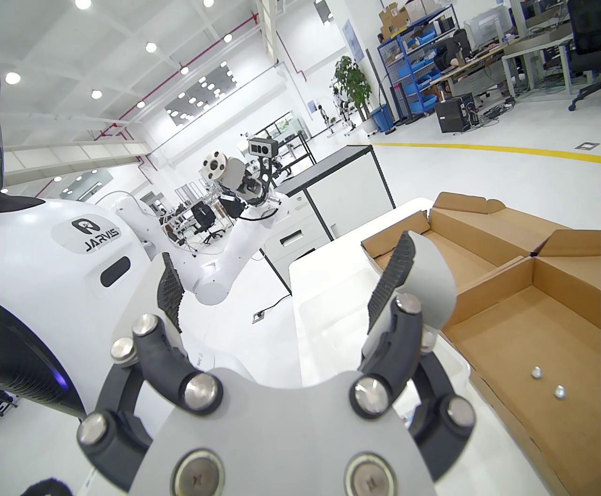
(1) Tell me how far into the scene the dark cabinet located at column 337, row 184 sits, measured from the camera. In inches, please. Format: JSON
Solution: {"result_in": 42.4}
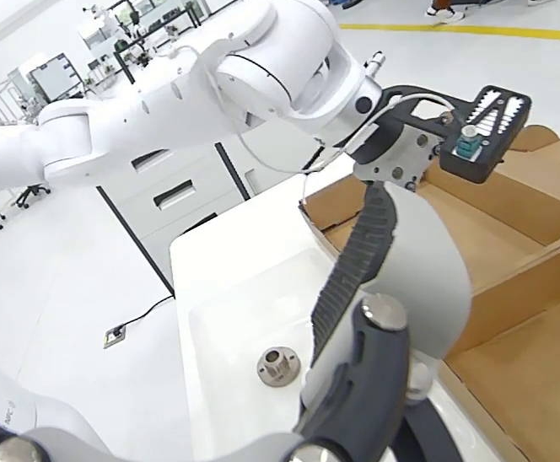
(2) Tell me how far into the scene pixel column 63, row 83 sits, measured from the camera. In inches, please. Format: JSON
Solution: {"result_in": 207.4}
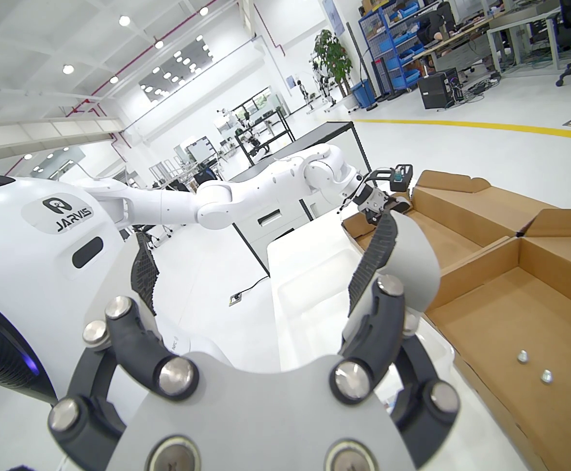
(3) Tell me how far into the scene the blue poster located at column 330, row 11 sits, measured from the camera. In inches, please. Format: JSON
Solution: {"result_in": 148.2}
